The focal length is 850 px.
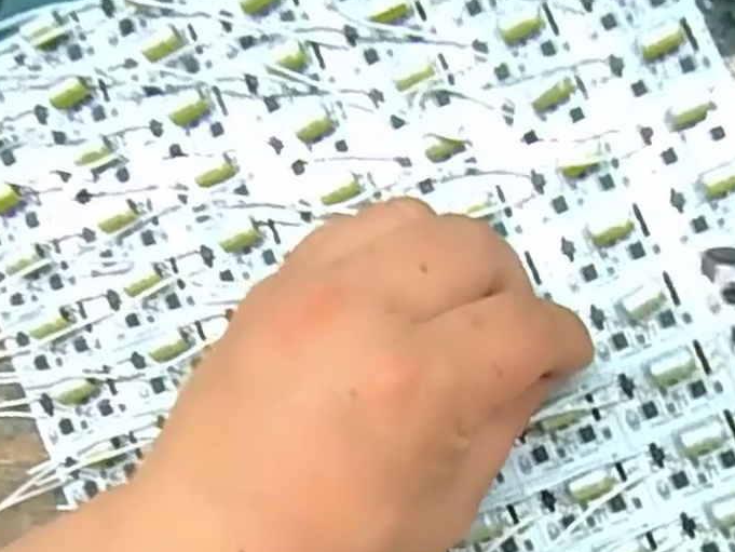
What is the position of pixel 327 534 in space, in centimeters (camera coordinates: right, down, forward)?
(-0.8, 5.7, 18.0)

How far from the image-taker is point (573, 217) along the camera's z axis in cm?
26.0

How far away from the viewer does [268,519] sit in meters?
0.18

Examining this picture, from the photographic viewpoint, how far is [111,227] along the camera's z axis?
28.6 cm

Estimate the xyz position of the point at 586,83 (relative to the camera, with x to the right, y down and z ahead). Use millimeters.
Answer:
(68, -57, 265)

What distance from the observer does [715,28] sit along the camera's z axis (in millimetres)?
262

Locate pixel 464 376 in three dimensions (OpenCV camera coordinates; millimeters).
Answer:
(22, 23, 185)

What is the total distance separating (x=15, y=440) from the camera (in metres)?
0.29

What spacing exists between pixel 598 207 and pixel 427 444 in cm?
11.2

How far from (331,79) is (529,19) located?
0.210 ft

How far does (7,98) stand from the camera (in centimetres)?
30.3

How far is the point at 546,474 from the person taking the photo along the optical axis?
0.25 meters

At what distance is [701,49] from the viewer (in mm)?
259

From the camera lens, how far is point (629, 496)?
24.7 centimetres

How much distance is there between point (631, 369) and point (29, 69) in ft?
0.73
